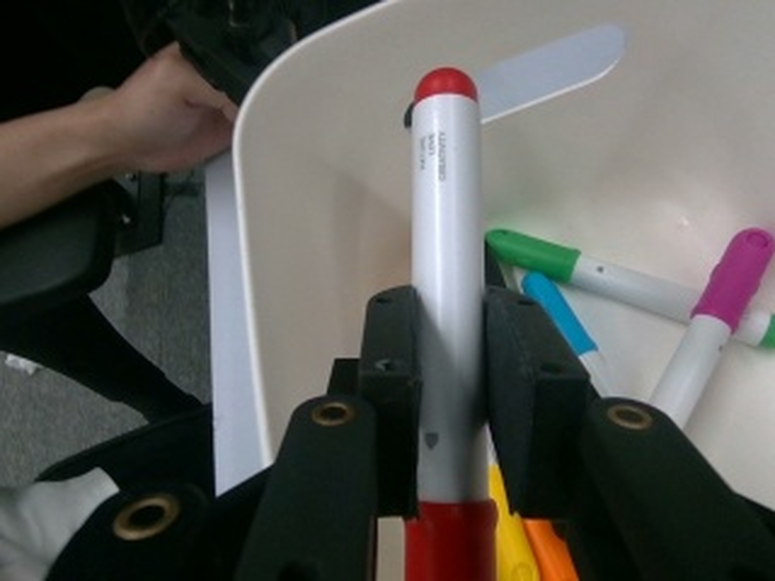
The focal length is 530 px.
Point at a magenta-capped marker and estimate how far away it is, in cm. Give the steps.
Position in the image: (735, 282)
Edges: (717, 267), (756, 286)
Size in pixels = √((756 - 717)² + (286 - 267)²) = 43 px
Actual size ≈ 1.7 cm
Depth = focal length × actual size / size in pixels = 530 × 1.7 / 43 = 21.0 cm
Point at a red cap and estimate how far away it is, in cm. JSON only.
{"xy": [444, 81], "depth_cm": 10.7}
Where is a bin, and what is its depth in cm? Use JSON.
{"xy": [737, 129], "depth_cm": 20.6}
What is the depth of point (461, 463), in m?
0.09
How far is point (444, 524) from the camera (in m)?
0.08
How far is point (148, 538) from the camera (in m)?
0.05
